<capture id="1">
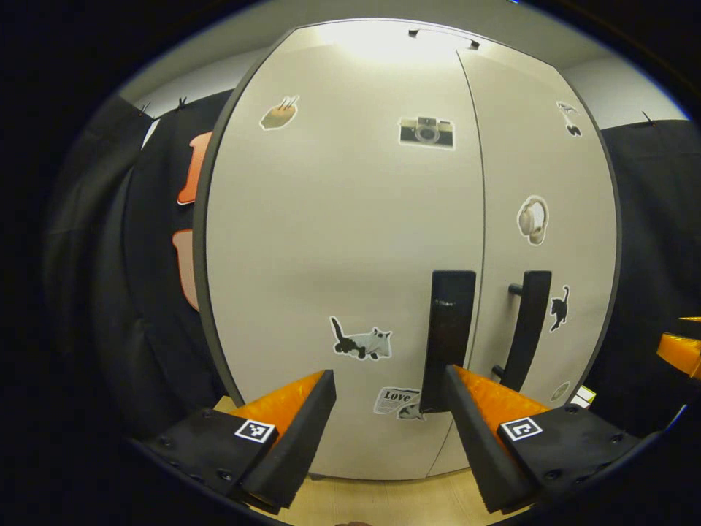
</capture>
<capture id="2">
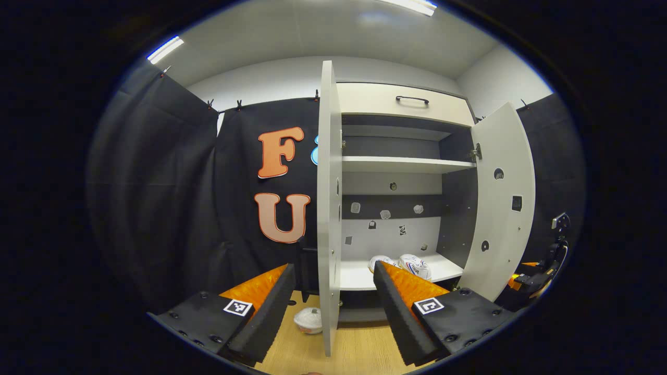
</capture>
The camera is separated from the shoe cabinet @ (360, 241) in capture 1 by 24.3 centimeters.
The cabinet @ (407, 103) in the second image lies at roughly 43.9 centimeters from the camera.
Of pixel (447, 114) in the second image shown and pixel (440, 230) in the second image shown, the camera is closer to pixel (447, 114) in the second image shown.
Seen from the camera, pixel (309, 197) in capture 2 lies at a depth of 94.9 centimeters.
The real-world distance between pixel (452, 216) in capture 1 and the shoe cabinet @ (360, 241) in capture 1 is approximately 10.5 centimeters.
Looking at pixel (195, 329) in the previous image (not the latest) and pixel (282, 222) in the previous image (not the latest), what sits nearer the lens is pixel (282, 222) in the previous image (not the latest).
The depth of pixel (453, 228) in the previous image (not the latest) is 23.3 centimeters.
